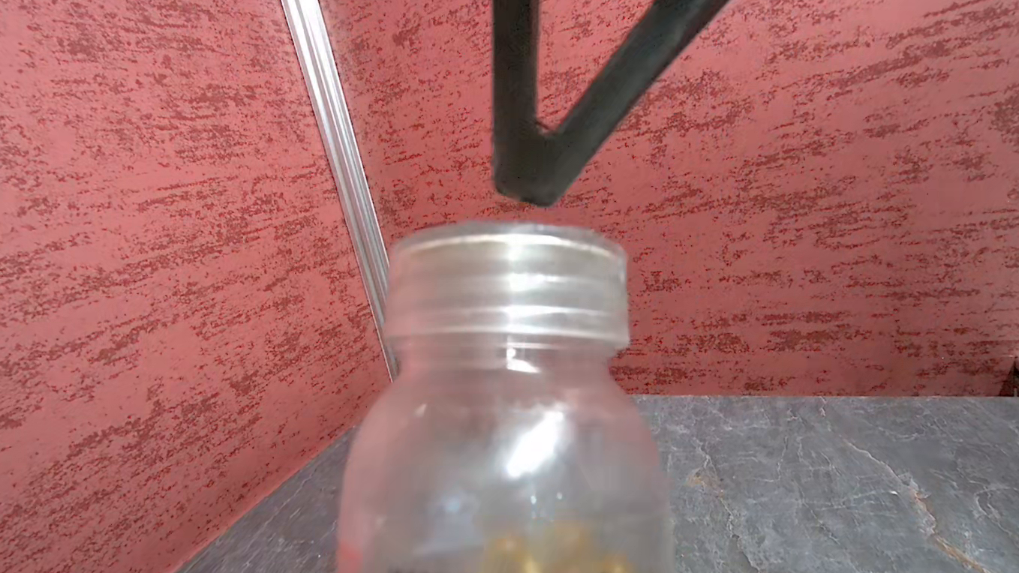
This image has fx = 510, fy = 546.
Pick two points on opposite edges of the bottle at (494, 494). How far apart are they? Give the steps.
Real size ~ 4.6 cm
Edge pixels: (343, 494), (668, 494)
Size in pixels = 668 - 343 = 325 px
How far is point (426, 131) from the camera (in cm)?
67.6
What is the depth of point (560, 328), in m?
0.069
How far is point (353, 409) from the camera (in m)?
0.732
